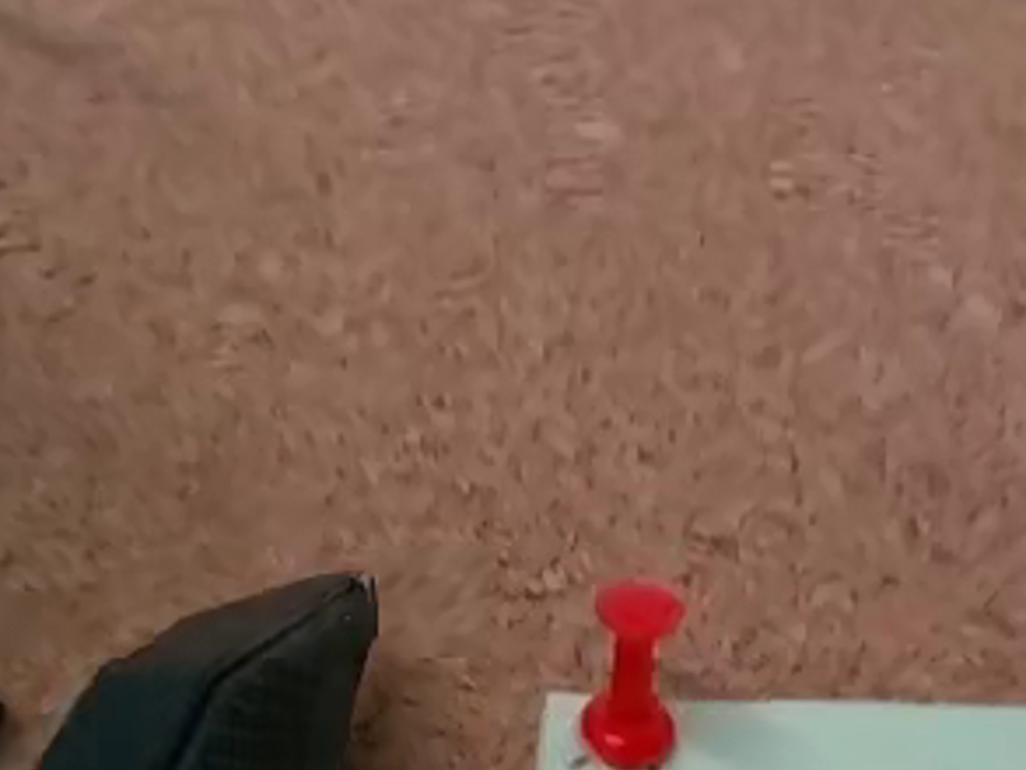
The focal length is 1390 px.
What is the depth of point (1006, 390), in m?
0.137
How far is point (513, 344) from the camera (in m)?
0.139
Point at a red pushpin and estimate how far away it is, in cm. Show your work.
Pixel: (625, 719)
Opposite edges: (626, 768), (636, 582)
Size in pixels = √((636 − 626)² + (768 − 582)²) = 186 px
Physical size ≈ 1.4 cm
Distance = focal length × physical size ÷ size in pixels = 1390 × 1.4 ÷ 186 = 10.5 cm
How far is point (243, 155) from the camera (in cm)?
16.1
